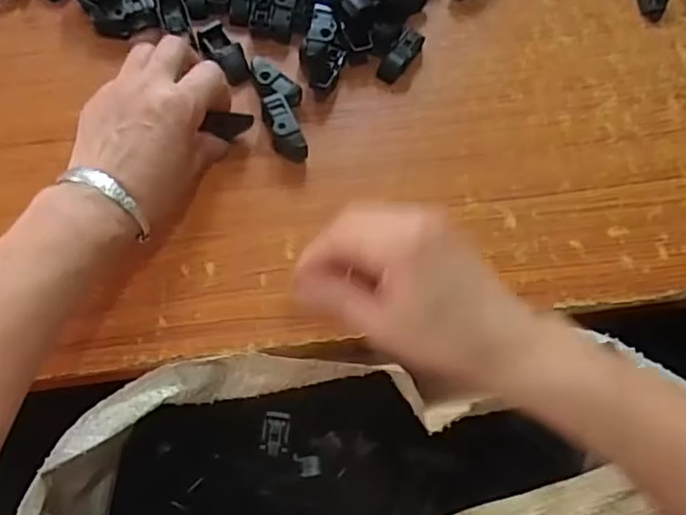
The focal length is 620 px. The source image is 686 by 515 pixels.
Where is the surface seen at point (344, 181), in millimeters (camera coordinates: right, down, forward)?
(0, -56, 461)

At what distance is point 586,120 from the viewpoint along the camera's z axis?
492 millimetres

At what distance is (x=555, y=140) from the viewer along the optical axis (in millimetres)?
484

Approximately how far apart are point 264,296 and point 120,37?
0.247m

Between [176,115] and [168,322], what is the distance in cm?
13.7

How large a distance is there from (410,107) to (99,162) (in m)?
0.241

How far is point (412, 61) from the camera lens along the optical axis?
504mm

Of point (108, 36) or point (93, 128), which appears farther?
point (108, 36)

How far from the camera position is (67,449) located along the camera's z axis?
350 mm

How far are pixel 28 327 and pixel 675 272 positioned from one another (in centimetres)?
42.0

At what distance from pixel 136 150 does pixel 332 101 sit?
0.176 meters

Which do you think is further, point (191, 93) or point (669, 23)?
point (669, 23)

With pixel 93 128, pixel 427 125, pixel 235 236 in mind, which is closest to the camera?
pixel 93 128

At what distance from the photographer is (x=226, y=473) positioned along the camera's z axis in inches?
17.62

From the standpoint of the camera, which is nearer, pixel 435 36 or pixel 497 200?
pixel 497 200

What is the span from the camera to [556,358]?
0.977ft

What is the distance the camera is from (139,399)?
36.9 cm

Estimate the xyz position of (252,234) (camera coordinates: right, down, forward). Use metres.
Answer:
(-0.065, -0.017, 0.441)

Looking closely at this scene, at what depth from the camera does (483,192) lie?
465 millimetres

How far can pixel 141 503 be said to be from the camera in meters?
0.466

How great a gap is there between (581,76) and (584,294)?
18.0cm

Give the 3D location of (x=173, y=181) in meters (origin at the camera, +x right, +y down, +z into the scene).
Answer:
(-0.109, -0.049, 0.391)

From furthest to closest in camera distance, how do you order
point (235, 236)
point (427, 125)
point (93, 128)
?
point (427, 125) > point (235, 236) > point (93, 128)
